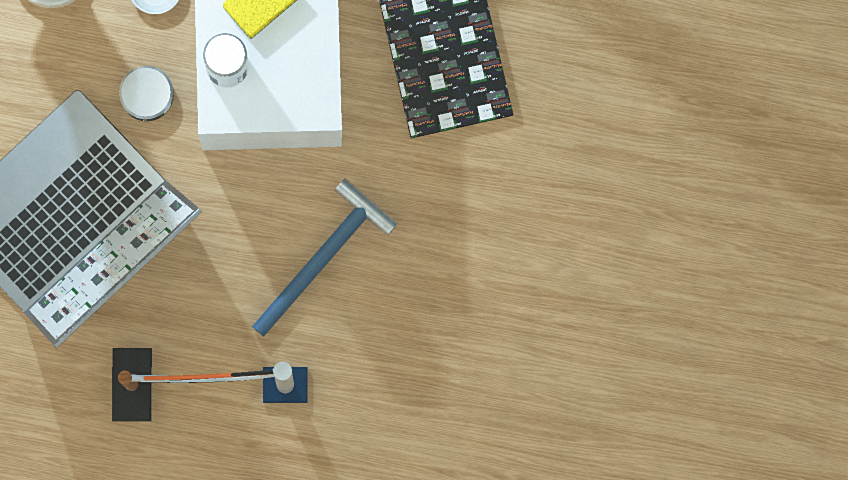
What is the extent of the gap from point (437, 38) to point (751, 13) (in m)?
0.505

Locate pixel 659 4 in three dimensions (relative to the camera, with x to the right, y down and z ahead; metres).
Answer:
(0.376, -0.376, 5.555)

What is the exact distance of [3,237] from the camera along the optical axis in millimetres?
5477

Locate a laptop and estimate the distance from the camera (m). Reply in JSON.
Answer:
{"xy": [79, 217], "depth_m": 5.482}

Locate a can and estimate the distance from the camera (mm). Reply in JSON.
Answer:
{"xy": [226, 60], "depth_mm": 5199}

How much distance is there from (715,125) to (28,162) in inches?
42.93

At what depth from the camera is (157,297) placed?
5.486m

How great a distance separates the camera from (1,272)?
17.950 ft

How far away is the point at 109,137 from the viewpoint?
5.497 meters

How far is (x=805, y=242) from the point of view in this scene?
552.4 centimetres

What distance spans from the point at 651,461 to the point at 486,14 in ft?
2.475

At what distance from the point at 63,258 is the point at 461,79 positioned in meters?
0.689

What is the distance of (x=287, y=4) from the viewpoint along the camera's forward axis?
17.402ft

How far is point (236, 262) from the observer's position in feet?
18.029

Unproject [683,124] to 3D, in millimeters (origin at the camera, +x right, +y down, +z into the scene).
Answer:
(413, -184, 5537)

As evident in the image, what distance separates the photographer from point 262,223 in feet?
18.053
